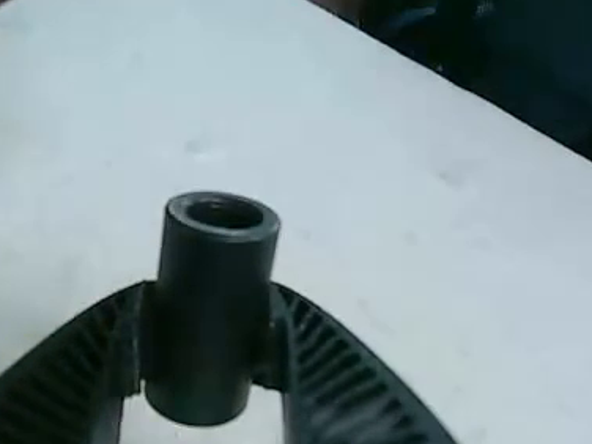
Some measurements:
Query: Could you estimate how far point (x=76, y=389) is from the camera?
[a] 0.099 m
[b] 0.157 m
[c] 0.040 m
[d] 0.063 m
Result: a
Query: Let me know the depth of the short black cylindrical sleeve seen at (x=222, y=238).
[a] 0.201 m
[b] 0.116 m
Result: b
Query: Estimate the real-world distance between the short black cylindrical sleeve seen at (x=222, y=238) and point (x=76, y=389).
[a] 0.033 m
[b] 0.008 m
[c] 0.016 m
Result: a
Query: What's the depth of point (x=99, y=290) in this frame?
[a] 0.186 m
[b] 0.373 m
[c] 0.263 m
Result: c
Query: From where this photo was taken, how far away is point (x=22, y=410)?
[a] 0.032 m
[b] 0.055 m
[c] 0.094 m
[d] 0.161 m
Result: c
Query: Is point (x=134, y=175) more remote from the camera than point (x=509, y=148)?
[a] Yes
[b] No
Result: b
